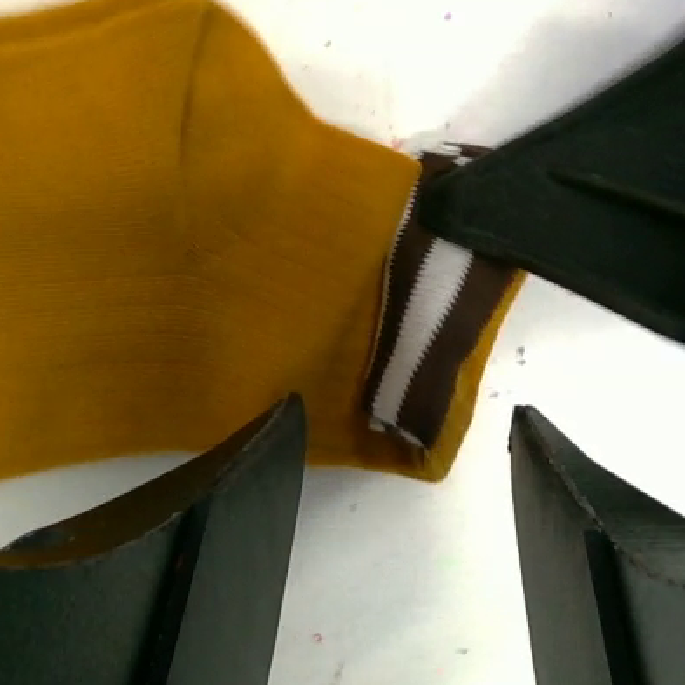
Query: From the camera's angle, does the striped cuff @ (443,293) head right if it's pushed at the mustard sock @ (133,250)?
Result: No.
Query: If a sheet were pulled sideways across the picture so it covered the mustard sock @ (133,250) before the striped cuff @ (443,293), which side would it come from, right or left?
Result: Left.
